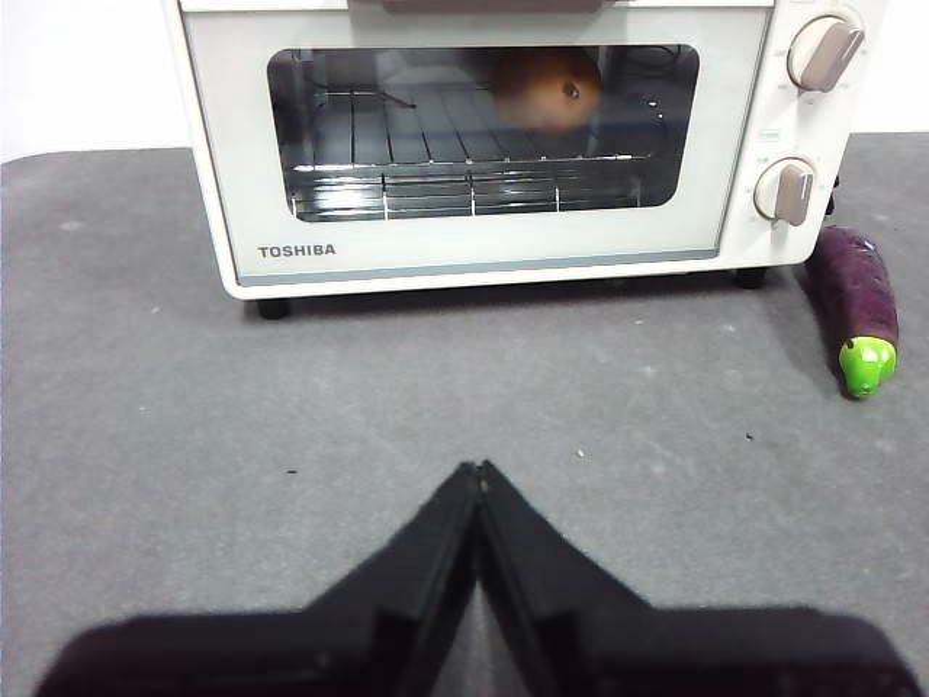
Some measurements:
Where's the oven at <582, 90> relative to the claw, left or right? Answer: right
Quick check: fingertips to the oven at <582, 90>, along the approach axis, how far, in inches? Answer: 10.5 inches
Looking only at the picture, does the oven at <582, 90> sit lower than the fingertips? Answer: no
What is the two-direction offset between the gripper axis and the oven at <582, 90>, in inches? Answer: right by 2.2 inches, then up by 3.0 inches
